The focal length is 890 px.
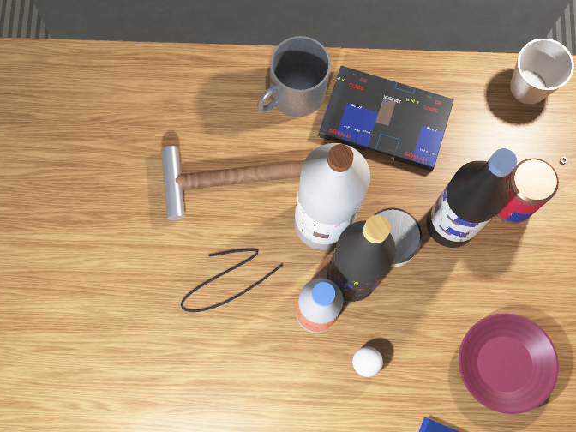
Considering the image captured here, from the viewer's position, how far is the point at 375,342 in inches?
51.22

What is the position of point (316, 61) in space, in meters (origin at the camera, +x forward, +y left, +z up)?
(1.365, -0.044, 0.238)

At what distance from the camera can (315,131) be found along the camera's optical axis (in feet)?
4.534

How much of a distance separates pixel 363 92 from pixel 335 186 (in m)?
0.344

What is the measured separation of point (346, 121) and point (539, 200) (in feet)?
1.027

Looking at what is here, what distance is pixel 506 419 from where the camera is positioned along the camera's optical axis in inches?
50.34

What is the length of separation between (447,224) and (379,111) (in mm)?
227

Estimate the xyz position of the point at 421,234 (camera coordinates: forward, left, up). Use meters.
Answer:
(1.311, -0.196, -0.027)

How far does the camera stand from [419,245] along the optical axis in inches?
51.44

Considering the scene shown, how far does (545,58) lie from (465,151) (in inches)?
7.35

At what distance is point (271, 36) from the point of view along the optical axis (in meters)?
1.825

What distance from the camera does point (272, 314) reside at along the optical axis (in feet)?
4.288

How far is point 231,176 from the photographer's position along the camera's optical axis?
133.3cm

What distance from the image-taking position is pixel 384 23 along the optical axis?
1761 millimetres

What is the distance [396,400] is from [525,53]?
0.555 meters

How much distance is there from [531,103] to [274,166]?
415 mm

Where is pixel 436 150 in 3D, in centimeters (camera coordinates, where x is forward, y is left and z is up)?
(135.8, -22.6, 10.0)

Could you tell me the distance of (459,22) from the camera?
1751 millimetres
